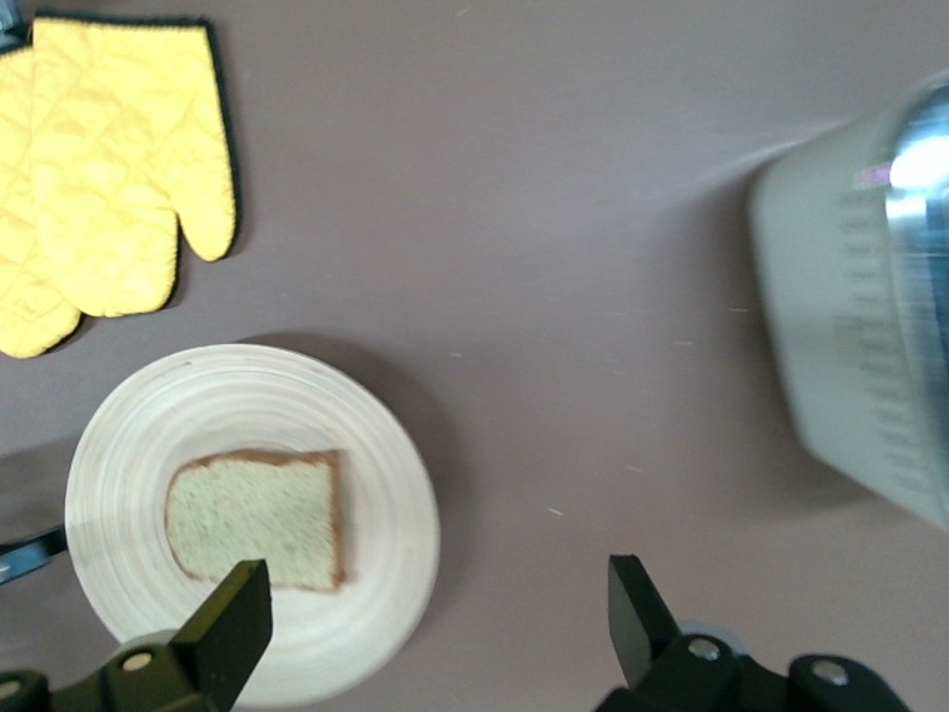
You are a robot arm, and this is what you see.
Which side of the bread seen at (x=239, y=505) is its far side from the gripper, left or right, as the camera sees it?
left
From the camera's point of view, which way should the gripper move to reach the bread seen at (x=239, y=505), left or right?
left
